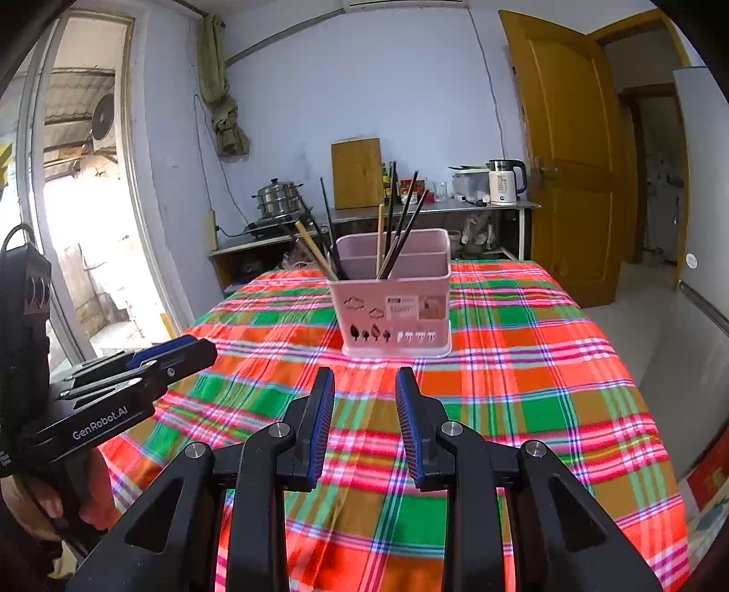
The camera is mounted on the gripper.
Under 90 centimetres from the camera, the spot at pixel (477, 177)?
No.
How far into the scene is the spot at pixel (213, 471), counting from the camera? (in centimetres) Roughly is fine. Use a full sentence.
From where the picture was taken, the spot at pixel (213, 471) is about 6 centimetres away.
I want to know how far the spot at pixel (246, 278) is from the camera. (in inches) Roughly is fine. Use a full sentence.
The spot at pixel (246, 278) is at a depth of 64 inches.
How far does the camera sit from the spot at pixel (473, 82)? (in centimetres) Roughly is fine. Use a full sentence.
Along the camera's viewing axis, the spot at pixel (473, 82) is 127 centimetres out.
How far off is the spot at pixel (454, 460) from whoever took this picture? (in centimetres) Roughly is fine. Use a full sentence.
Relative to the camera, the spot at pixel (454, 460) sits at a depth of 6 centimetres.
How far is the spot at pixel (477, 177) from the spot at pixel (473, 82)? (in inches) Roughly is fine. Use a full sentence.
The direct distance between the spot at pixel (477, 177) and the spot at pixel (473, 82) works out to 29 inches.
